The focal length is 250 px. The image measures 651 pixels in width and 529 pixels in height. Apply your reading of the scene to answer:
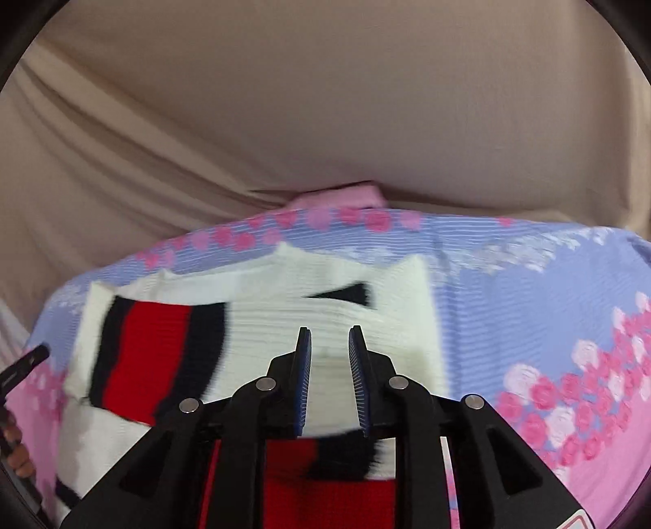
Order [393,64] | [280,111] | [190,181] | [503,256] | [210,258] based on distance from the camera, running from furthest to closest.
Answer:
[210,258]
[190,181]
[503,256]
[280,111]
[393,64]

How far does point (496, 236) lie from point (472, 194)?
0.065 m

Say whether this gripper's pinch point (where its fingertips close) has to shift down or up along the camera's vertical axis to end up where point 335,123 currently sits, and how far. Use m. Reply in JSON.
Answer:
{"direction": "up", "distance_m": 0.189}

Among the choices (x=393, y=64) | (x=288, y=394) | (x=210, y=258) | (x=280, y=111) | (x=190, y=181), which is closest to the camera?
(x=288, y=394)

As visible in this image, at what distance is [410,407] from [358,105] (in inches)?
9.79

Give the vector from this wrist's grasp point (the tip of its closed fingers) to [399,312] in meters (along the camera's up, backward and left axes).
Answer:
(0.001, -0.090, -0.064)

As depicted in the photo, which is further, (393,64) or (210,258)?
(210,258)

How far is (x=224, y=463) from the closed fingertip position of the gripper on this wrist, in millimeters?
88

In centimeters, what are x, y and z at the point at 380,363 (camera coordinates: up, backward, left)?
(-3.7, -9.7, -2.2)

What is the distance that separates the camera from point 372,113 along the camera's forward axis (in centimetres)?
21.2

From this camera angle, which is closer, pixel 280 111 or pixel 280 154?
pixel 280 111

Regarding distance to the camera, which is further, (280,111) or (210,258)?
(210,258)

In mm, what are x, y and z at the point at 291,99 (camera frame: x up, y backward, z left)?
(171, -202, 36)

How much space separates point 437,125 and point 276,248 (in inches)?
9.84

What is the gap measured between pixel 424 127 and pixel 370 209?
136mm

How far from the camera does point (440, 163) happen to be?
0.819 feet

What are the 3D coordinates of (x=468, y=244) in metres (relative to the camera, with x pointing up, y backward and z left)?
(0.036, -0.277, -0.175)

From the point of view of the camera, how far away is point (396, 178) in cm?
27.8

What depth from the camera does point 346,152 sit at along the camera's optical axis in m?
0.254

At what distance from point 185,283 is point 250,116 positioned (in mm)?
228

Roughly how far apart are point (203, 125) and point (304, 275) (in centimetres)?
21.0

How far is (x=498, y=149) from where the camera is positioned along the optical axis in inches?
8.49

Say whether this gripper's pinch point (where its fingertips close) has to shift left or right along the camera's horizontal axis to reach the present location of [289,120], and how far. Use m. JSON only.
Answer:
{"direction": "left", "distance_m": 0.041}

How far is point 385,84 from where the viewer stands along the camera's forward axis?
0.184m

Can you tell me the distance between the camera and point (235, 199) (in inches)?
12.98

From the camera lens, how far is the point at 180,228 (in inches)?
14.58

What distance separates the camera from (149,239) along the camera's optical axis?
0.380m
